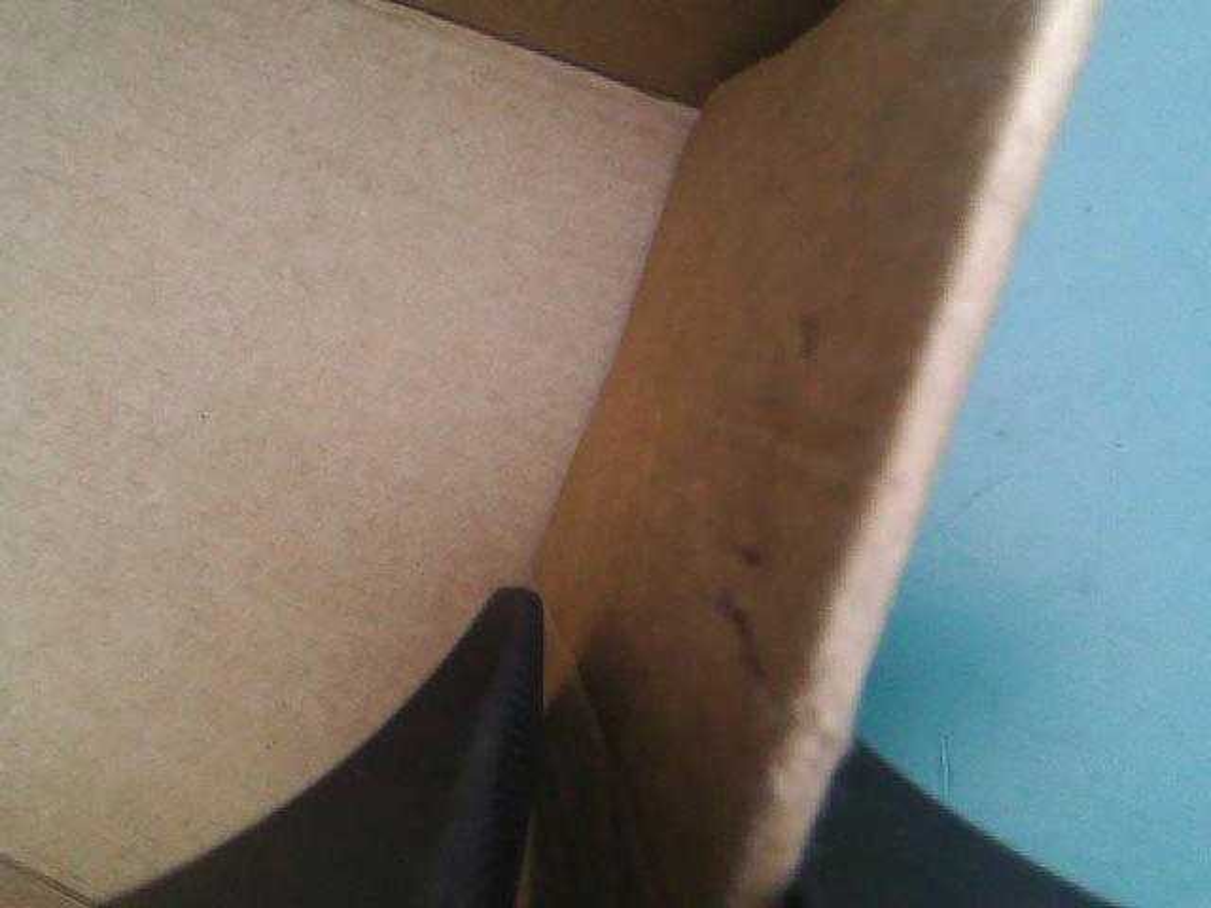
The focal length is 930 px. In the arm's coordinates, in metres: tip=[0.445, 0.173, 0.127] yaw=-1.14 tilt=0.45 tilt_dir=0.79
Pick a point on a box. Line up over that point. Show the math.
Box: at (409, 311)
Going straight down, the gripper lands at: (645, 614)
Error right in the image ≈ -0.041 m
Error up in the image ≈ 0.051 m
Image right, in the arm's axes = (cos(yaw), sin(yaw)) = (cos(-1.14), sin(-1.14)) = (0.418, -0.909)
Image up, in the arm's axes = (-sin(yaw), cos(yaw)) = (0.909, 0.418)
Move = error right × image right + error up × image up = -0.041 × (0.418, -0.909) + 0.051 × (0.909, 0.418) = (0.029, 0.059) m
Goal = tip + move = (0.445, 0.173) + (0.029, 0.059) = (0.474, 0.232) m
Distance to move = √(0.029² + 0.059²) = 0.066 m
Lined up to begin with (within 0.02 m)? 0.066 ≥ 0.02, so no
